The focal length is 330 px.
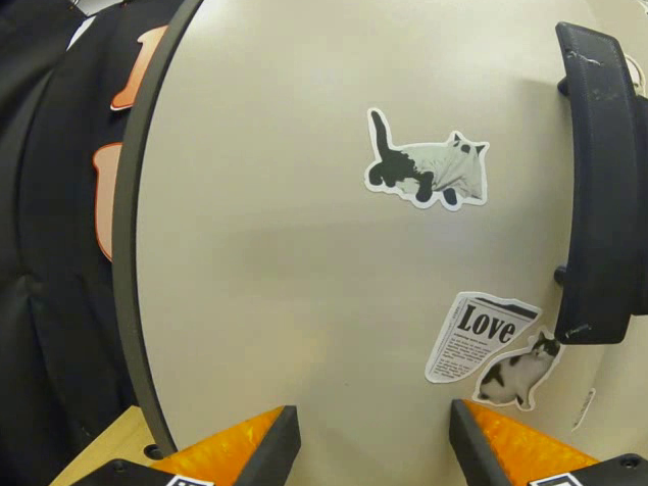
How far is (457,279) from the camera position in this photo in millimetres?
138

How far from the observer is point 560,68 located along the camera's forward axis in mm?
122

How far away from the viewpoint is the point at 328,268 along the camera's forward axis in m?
0.148

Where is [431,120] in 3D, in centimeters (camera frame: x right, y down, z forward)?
(4.8, -6.6, 13.8)

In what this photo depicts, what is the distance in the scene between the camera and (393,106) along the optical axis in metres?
0.140

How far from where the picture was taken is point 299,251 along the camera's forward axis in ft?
0.490

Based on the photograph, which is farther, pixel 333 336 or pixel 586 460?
pixel 333 336

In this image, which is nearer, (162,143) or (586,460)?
(586,460)

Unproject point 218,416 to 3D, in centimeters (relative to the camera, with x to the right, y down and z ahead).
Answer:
(-6.7, 11.4, 16.2)

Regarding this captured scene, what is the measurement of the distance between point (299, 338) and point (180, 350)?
0.241ft

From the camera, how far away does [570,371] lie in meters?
0.129

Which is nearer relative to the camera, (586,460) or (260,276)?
(586,460)

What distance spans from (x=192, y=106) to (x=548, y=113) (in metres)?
0.189

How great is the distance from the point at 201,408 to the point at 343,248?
5.48 inches

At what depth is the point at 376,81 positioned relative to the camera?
14.1cm

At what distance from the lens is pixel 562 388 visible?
0.130 metres

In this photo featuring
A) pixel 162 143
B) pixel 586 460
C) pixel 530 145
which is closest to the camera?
pixel 586 460

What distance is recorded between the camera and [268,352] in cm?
15.4

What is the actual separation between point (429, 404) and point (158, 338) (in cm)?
15.5

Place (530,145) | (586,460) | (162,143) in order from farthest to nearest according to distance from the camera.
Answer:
(162,143) > (530,145) > (586,460)

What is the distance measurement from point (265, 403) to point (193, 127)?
6.77 inches

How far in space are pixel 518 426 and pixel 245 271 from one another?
146mm

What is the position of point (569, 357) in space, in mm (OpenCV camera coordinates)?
(130, 70, 129)
